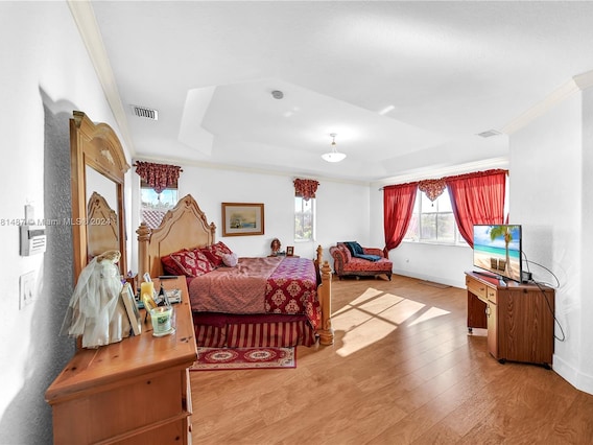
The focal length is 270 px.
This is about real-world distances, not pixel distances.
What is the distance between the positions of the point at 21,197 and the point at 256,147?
3.85 m

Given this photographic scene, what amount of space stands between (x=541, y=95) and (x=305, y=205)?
4.34 metres

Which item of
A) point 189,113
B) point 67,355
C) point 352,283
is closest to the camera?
point 67,355

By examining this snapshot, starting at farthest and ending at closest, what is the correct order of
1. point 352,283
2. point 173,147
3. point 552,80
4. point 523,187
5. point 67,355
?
1. point 352,283
2. point 173,147
3. point 523,187
4. point 552,80
5. point 67,355

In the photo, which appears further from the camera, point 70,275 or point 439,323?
point 439,323

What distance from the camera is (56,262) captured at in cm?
118

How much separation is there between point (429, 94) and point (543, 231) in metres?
1.64

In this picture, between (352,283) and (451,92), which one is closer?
(451,92)

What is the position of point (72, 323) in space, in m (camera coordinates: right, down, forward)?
(-0.92, 0.42, 1.16)

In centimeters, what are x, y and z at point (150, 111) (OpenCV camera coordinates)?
(-141, -109, 269)

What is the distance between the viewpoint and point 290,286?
282 centimetres

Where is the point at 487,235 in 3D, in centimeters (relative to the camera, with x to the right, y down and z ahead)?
(208, 14, 278)

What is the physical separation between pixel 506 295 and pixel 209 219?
14.1 feet

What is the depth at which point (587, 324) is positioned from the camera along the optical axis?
1935 millimetres

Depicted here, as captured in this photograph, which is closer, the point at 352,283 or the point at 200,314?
the point at 200,314

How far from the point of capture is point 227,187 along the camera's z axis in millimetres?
5031

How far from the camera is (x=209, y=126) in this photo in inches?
150

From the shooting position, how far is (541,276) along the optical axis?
236cm

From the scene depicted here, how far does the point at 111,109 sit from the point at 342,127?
256cm

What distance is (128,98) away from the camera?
8.03 feet

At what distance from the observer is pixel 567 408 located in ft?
5.76

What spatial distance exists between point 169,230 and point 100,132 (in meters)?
2.20

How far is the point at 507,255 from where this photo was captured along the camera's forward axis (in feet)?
8.10
